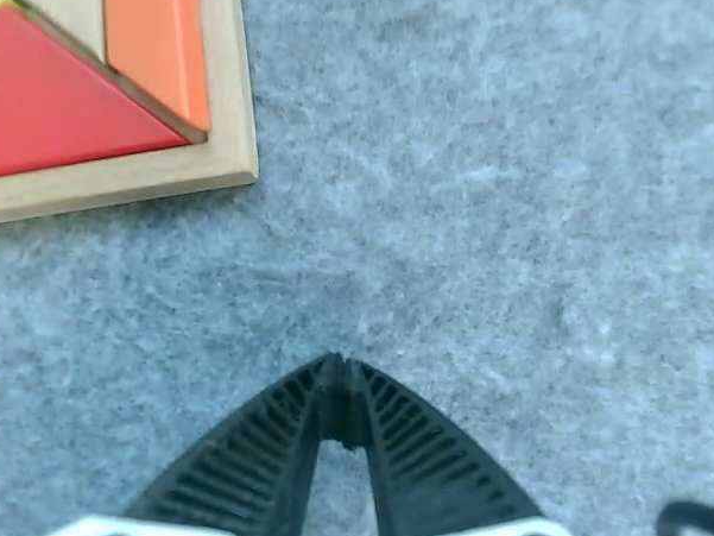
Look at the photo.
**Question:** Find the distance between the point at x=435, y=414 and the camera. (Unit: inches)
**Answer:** Estimated at 4.1 in.

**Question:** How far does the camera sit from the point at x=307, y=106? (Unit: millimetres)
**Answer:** About 144 mm.

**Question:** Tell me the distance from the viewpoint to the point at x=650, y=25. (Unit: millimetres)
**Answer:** 136 mm or so.

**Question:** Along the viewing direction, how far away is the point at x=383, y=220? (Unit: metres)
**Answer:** 0.137 m, roughly.

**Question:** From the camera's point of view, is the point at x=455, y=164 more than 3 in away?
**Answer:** Yes.

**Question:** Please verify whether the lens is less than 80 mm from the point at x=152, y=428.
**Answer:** No.

